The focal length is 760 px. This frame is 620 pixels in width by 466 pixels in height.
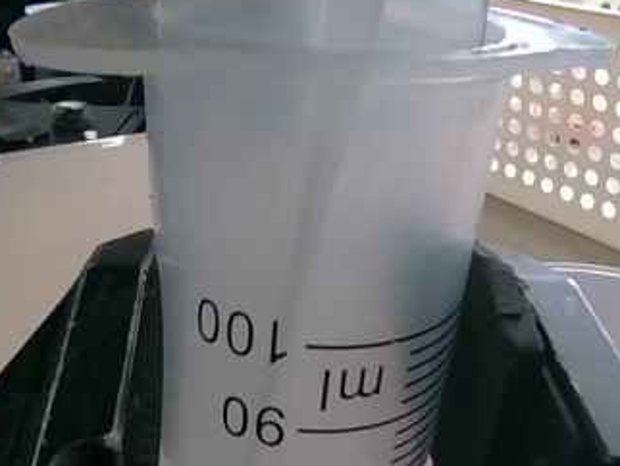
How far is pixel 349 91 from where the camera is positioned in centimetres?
7.0

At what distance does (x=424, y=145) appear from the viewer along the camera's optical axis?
7.4 cm

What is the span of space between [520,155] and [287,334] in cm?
41.8

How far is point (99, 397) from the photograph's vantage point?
2.49 inches

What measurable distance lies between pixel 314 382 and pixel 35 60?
0.142 ft

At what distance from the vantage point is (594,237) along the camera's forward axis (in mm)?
447

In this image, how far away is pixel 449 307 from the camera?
8.3 cm

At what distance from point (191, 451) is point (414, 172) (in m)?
0.042

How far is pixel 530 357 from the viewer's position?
7.2cm

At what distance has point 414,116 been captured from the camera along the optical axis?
2.84 inches

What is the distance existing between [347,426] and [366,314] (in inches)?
0.53

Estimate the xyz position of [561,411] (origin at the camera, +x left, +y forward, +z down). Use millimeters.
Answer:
(-21, 67, 15)

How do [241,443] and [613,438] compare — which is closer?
[613,438]

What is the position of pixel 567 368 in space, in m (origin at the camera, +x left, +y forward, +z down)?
(-0.022, 0.069, 0.012)

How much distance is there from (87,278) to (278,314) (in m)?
0.021

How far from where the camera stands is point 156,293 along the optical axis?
0.083m

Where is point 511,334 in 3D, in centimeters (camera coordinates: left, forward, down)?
(-1.9, 7.4, 0.9)

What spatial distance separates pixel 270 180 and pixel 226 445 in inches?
1.25

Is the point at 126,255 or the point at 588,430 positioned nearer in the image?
the point at 588,430

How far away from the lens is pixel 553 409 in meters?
0.068
